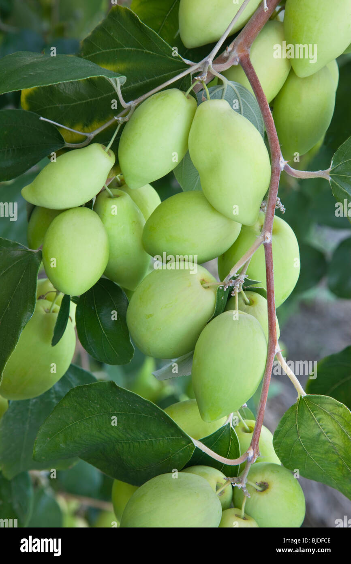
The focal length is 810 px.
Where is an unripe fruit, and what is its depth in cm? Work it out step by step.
Position in the image: (229, 160)
Endpoints: (209, 100), (251, 224)
Apparent size = sqrt((251 - 209)^2 + (224 - 100)^2) = 131 px
Real size: about 4.9 cm
Distance = focal length * real size / apparent size = 810 * 4.9 / 131 = 30.3 cm
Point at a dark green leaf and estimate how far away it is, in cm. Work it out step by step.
Position in the image: (113, 433)
Endpoints: (47, 419), (192, 450)
Apparent size = sqrt((192 - 47)^2 + (450 - 419)^2) = 148 px
Real size: about 5.9 cm
Distance = focal length * real size / apparent size = 810 * 5.9 / 148 = 32.3 cm
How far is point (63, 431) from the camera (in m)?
0.32
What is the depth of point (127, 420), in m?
0.32
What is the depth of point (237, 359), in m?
0.30
